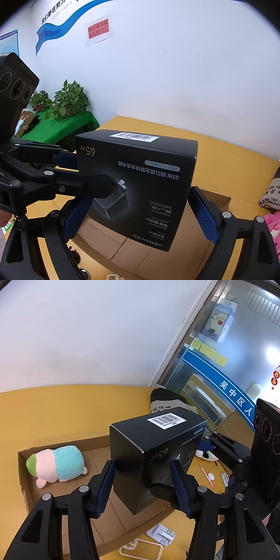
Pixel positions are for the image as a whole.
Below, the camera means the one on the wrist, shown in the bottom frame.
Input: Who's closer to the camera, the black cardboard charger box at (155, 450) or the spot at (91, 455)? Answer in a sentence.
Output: Depth-wise, of the black cardboard charger box at (155, 450) and the spot at (91, 455), the nearer is the black cardboard charger box at (155, 450).
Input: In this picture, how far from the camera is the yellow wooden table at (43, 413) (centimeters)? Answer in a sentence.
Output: In camera coordinates, the yellow wooden table at (43, 413) has a depth of 48.9 cm.
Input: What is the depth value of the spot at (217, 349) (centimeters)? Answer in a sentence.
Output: The camera sees the spot at (217, 349) at a depth of 69.6 cm.
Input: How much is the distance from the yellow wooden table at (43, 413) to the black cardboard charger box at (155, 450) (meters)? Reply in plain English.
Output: Straight-line distance, the yellow wooden table at (43, 413) to the black cardboard charger box at (155, 450): 0.607 m.
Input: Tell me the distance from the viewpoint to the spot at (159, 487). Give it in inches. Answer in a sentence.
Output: The estimated depth of the spot at (159, 487) from the camera is 4.0 in.
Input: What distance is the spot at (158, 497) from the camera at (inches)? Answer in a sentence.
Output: The spot at (158, 497) appears at a camera distance of 4.0 in.
